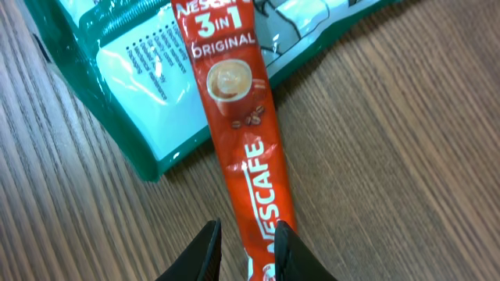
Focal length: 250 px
Which would be the incorrect pick if the instruction was 'take the one on the left in this view', the package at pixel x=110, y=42 or the red packet at pixel x=214, y=20?
the red packet

To put the package at the image centre by turning the camera, should the camera turn left or right?
left

